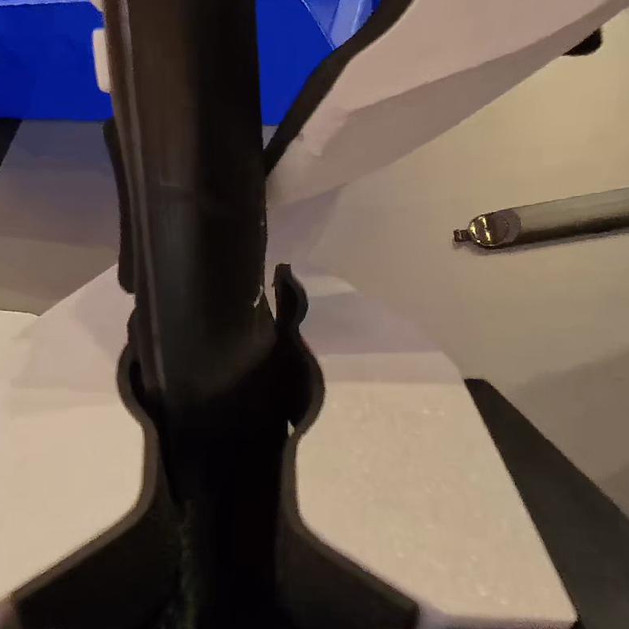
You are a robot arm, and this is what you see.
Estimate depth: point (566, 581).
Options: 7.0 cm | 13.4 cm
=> 7.0 cm
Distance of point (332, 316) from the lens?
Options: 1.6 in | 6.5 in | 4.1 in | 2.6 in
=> 4.1 in
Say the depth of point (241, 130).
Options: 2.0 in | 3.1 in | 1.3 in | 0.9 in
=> 3.1 in
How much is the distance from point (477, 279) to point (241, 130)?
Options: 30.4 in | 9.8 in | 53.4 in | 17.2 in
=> 9.8 in
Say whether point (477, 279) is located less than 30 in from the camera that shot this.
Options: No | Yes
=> Yes
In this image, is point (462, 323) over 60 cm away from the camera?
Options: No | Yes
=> No
